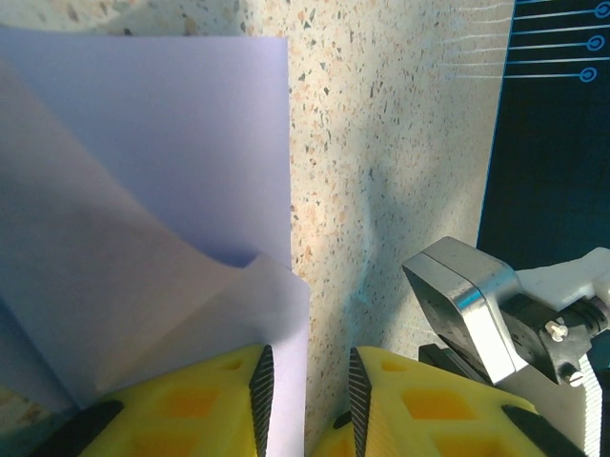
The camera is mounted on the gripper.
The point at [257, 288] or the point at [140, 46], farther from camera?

The point at [257, 288].

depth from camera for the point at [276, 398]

116 mm.

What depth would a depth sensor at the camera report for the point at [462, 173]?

336 mm.

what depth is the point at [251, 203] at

92 mm.

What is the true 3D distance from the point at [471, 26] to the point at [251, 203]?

254 mm.

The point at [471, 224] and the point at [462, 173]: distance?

123 mm.

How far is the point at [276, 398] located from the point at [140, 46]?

102 mm.

